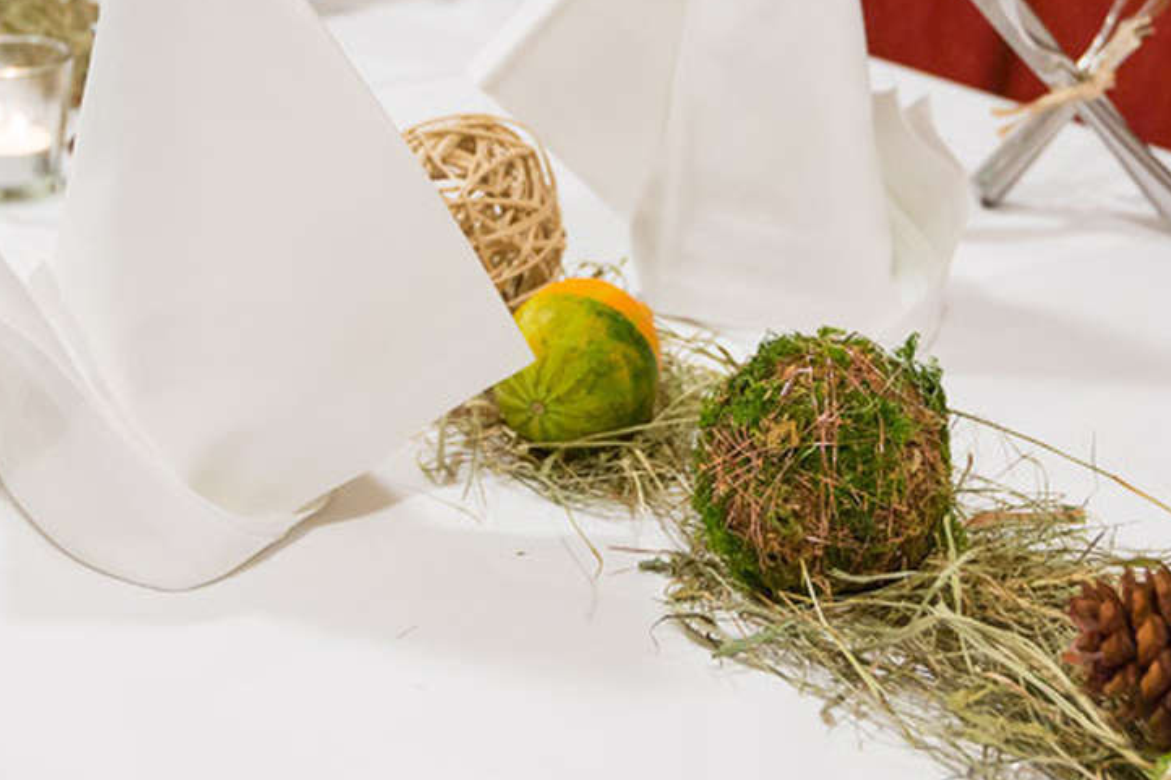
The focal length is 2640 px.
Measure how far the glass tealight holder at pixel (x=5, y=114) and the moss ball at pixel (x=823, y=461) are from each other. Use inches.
18.3 in
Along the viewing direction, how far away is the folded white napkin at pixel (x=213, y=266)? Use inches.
31.5 in
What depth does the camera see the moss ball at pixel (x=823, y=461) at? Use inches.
29.4 in
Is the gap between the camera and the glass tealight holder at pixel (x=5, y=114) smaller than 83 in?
yep
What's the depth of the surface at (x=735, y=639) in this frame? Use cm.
75.5 cm
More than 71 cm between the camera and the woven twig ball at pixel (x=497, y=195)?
yep
